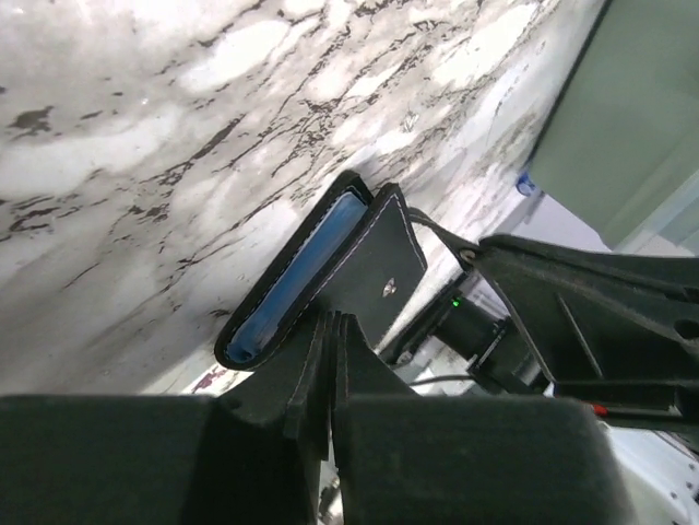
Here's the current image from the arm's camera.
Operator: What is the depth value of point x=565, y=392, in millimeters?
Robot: 205 millimeters
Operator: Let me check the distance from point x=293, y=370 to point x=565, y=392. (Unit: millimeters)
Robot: 166 millimeters
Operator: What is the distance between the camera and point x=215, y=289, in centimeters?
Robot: 11.8 centimeters
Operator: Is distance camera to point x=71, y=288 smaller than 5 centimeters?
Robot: No
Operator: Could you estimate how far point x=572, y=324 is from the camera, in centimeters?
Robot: 18.5 centimeters
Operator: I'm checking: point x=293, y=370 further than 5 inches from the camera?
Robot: No
